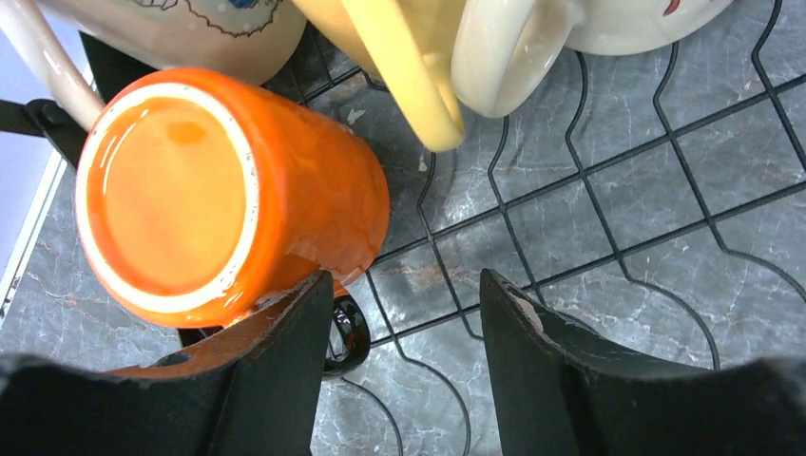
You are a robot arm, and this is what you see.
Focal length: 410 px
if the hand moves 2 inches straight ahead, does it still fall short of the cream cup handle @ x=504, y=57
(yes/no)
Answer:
no
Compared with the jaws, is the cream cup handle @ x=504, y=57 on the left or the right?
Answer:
right
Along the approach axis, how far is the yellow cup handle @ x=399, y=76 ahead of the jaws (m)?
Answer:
0.033 metres
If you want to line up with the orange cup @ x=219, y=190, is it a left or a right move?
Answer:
left
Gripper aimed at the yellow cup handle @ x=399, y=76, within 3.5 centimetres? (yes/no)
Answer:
no
